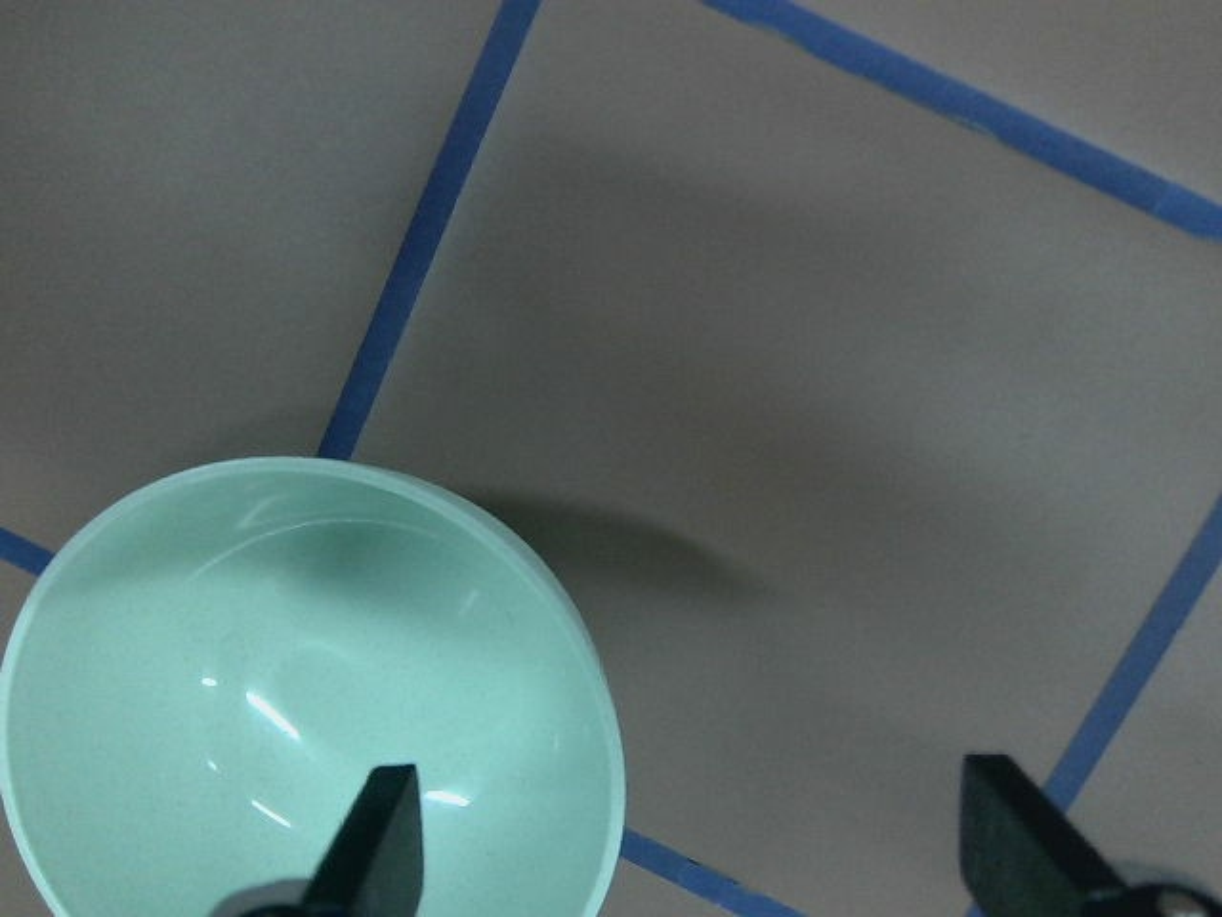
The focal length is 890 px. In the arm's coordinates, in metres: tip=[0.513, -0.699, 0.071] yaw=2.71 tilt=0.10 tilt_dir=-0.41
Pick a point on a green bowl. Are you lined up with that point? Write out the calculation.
Green bowl: pixel (264, 629)
Where the gripper would land: (694, 637)
Gap right in the picture ≈ -0.123 m
Gap up in the picture ≈ 0.001 m
Picture right, in the arm's axes = (cos(yaw), sin(yaw)) = (cos(2.71), sin(2.71)) = (-0.908, 0.418)
Picture up, in the arm's axes = (-sin(yaw), cos(yaw)) = (-0.418, -0.908)
Move = gap right · picture right + gap up · picture up = -0.123 · (-0.908, 0.418) + 0.001 · (-0.418, -0.908) = (0.111, -0.052) m
Target = tip + move = (0.513, -0.699) + (0.111, -0.052) = (0.624, -0.751) m
Distance to move = √(0.111² + (-0.052)²) = 0.123 m
Lined up (within 0.02 m)? 0.123 ≥ 0.02, so no
